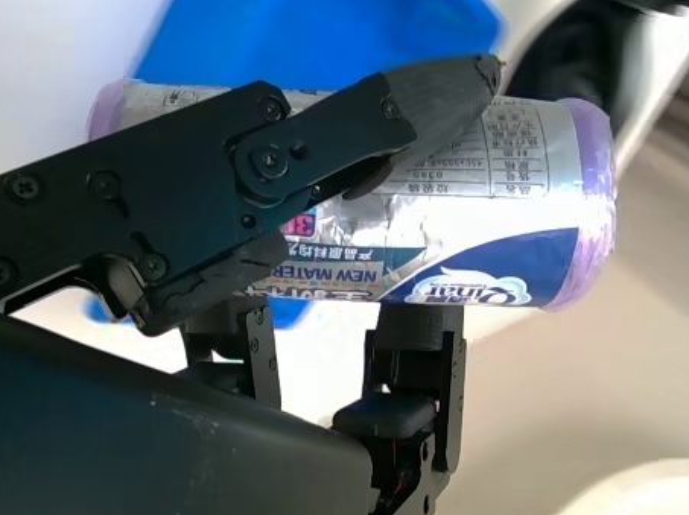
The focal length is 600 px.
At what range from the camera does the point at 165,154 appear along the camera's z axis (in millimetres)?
82

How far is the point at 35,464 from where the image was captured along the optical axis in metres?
0.055

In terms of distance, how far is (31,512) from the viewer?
2.14 inches

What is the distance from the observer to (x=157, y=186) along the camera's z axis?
0.263ft

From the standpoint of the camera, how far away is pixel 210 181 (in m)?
0.084

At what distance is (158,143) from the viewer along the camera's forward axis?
8.1 centimetres
